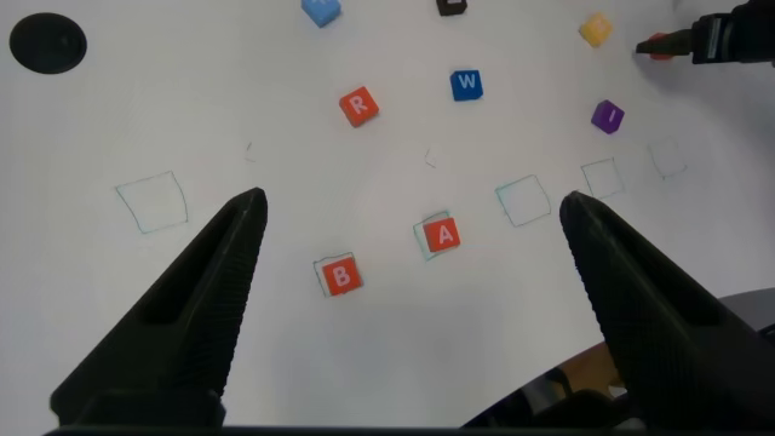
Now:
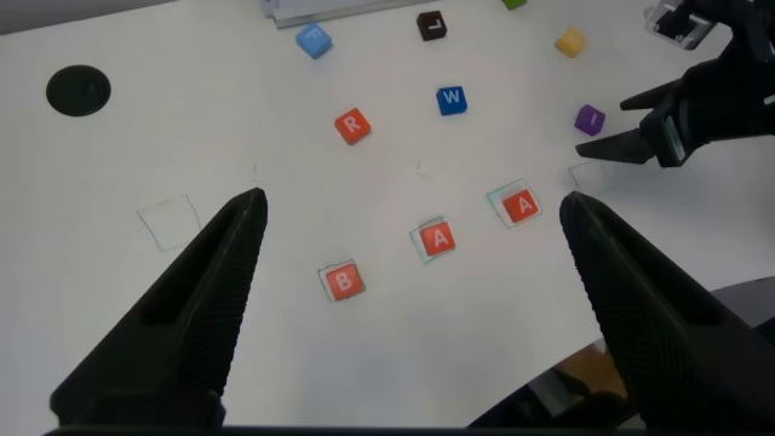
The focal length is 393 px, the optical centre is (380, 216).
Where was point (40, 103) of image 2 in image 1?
[2, 55]
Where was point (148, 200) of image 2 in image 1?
[129, 176]
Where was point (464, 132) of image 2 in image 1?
[477, 121]
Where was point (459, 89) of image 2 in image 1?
[475, 73]
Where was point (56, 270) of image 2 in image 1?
[22, 249]
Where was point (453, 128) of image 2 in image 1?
[466, 116]
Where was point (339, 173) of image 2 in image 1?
[341, 158]
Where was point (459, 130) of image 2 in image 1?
[472, 118]
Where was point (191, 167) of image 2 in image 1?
[179, 142]
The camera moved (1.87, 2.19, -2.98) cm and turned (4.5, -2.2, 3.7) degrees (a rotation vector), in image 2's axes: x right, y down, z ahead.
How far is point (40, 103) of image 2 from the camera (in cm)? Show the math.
Same point in image 1: (2, 55)
Lens distortion: small
With the camera's turn undone = (2, 55) rotated by (-4.5, 2.2, -3.7) degrees = (31, 117)
Parallax in y = 117 - 103 = 14 px
Pixels from centre = 117 - 216 = -99 px
Depth = (focal length * move down - pixels from centre * move ahead) / parallax = (393 * 2.19 - (-99) * (-2.98)) / 14 = (860.67 - 295.02) / 14 = 565.65 / 14 = 40.4 cm
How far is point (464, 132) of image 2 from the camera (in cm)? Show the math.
Same point in image 1: (477, 121)
Lens distortion: small
With the camera's turn undone = (477, 121) rotated by (-4.5, 2.2, -3.7) degrees = (486, 146)
Parallax in x = 486 - 464 = 22 px
Pixels from centre = 486 - 380 = 106 px
Depth = (focal length * move right - pixels from centre * move ahead) / parallax = (393 * 1.87 - 106 * (-2.98)) / 22 = (734.91 - (-315.88)) / 22 = 1050.79 / 22 = 47.8 cm
